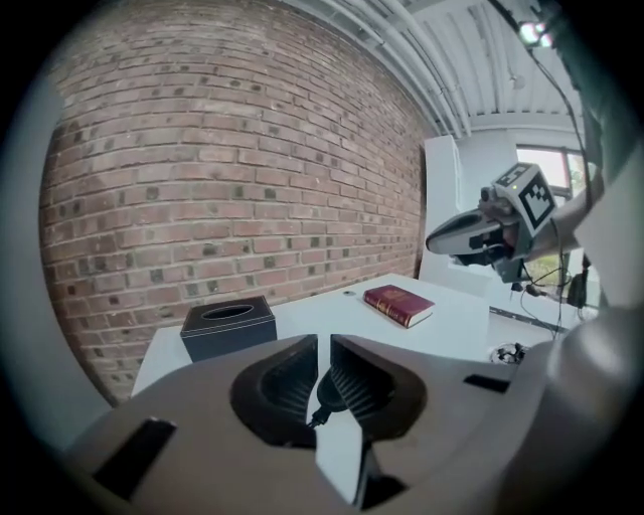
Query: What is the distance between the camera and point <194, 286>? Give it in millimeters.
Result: approximately 376 millimeters
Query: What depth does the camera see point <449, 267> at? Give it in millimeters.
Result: approximately 1048 millimeters
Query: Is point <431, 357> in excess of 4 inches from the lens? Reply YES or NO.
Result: NO
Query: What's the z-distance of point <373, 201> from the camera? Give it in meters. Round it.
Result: approximately 0.80 meters
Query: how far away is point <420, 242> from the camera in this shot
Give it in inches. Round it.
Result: approximately 52 inches
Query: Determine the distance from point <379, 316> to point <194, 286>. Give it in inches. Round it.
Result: approximately 24 inches
